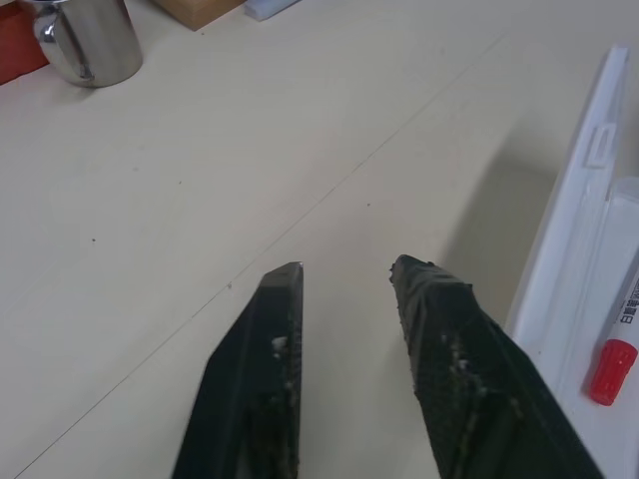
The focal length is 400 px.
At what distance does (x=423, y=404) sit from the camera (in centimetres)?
8.7

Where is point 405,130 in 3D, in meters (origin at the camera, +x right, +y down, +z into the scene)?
(0.064, -0.082, 0.289)

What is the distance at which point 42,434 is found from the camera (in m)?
0.173

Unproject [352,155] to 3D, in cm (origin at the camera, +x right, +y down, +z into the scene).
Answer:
(2.4, -6.0, 27.3)

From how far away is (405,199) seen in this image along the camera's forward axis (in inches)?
9.94

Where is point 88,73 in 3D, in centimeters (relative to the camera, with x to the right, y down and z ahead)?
(-17.6, -12.9, 29.6)

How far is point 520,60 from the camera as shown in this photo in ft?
1.123

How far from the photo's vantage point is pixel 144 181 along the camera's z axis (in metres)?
0.256

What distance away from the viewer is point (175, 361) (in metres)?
0.193

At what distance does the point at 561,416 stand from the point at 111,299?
21.0 cm

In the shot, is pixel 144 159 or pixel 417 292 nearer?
pixel 417 292

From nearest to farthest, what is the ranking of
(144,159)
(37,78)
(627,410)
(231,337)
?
1. (231,337)
2. (627,410)
3. (144,159)
4. (37,78)

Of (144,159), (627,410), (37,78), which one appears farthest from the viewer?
(37,78)

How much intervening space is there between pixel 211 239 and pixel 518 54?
1.035 feet

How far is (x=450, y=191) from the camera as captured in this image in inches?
10.08

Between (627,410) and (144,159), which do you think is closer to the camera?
(627,410)

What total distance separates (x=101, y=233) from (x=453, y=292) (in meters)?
0.221

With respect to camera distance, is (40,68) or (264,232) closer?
(264,232)

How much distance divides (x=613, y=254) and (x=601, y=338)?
5.9 cm

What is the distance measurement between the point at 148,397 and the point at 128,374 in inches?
0.62

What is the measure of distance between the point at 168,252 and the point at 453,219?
0.565 ft

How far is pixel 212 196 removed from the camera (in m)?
0.250

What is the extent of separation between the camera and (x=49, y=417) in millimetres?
177
